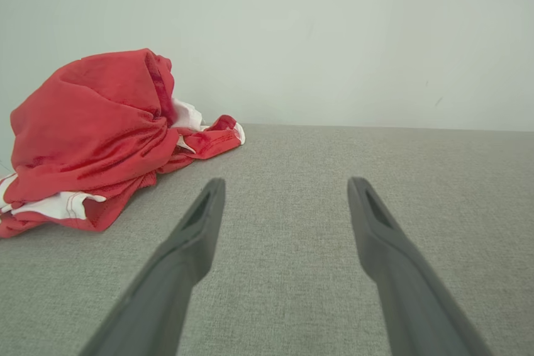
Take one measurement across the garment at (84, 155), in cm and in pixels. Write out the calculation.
Real size ≈ 13.7 cm
Opposite edges: (41, 85), (119, 211)
Apparent size = √((119 - 41)² + (211 - 85)²) = 148 px
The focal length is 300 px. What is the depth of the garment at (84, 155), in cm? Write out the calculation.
Depth = focal length · real size / apparent size = 300 · 13.7 / 148 = 27.8 cm
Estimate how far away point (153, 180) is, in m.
0.317
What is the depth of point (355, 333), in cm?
19.2
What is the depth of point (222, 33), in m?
0.579
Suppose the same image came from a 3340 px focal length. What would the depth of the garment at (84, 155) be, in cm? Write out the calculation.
Depth = focal length · real size / apparent size = 3340 · 13.7 / 148 = 309.2 cm
